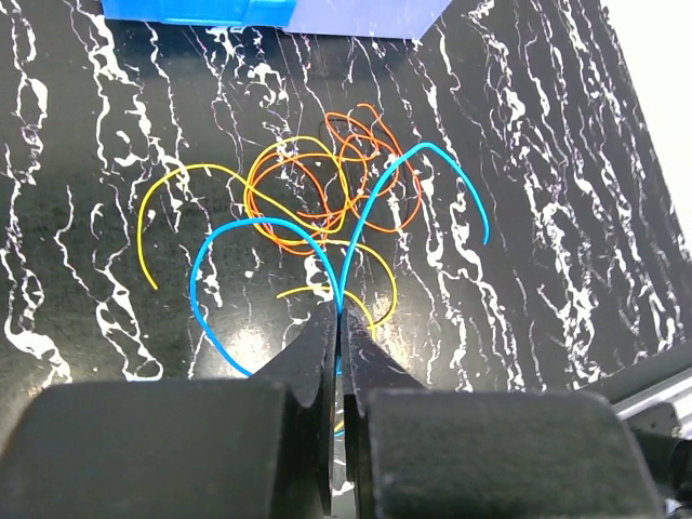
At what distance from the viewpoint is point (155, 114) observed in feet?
1.154

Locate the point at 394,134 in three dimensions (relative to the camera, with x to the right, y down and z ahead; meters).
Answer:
(0.049, -0.135, 0.442)

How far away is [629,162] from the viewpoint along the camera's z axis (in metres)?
0.593

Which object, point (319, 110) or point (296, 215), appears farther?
point (319, 110)

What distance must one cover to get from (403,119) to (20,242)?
36.0 cm

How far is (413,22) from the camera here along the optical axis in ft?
1.452

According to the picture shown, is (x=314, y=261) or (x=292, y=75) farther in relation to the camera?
(x=292, y=75)

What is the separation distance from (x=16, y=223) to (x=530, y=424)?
36.9 centimetres

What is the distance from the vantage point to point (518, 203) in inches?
19.37

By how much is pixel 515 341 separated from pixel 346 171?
0.254m

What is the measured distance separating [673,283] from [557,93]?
0.308 meters

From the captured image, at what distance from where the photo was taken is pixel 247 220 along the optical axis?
355 millimetres

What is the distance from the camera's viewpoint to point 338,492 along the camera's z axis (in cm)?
35.1

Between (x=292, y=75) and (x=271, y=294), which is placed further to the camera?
(x=292, y=75)

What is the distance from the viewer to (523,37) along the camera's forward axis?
1.826ft

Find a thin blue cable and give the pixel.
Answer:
(260,221)

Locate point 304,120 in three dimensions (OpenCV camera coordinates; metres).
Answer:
(-0.042, -0.137, 0.405)

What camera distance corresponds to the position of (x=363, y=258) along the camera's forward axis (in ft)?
1.313
